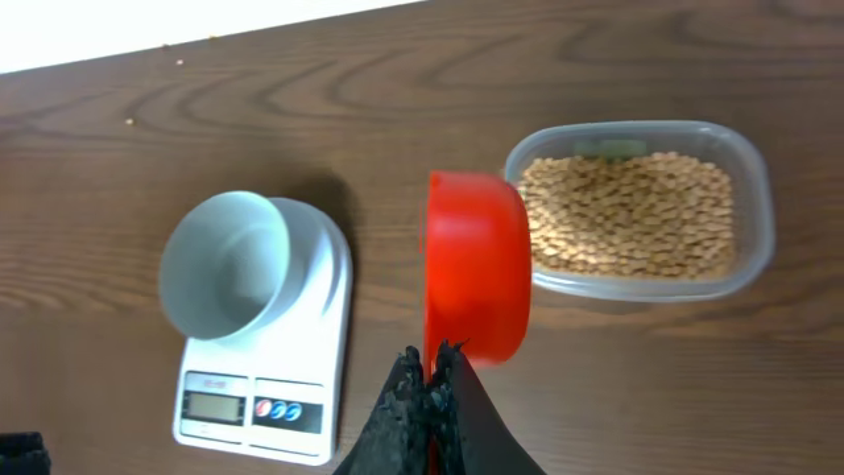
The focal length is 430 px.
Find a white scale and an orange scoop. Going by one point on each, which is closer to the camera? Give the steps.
White scale: at (259, 376), depth ≈ 36.4 cm
Orange scoop: at (476, 230), depth ≈ 10.8 cm
Compare the depths: 10.8 < 36.4
Answer: orange scoop
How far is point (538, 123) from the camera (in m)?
0.390
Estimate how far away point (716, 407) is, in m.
0.290
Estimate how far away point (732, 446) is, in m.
0.281
